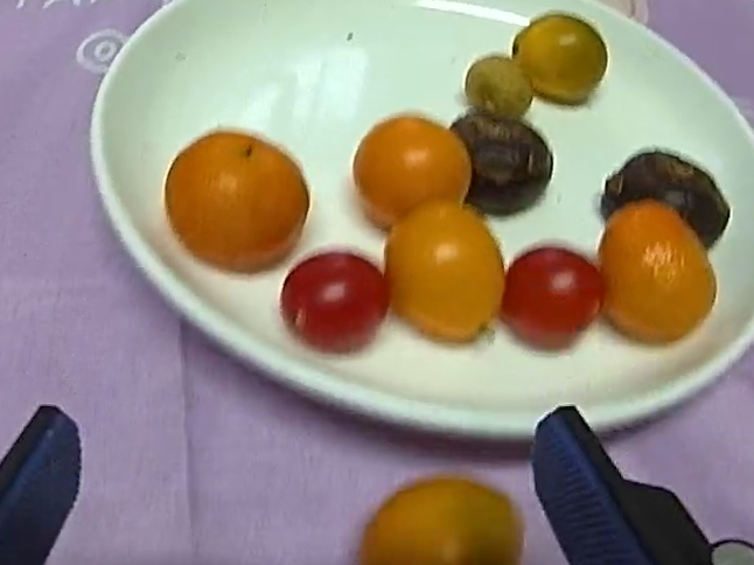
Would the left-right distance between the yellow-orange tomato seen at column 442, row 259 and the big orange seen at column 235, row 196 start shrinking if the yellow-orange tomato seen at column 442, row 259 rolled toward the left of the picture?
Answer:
yes
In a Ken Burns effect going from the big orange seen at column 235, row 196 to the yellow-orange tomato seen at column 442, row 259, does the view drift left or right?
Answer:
right
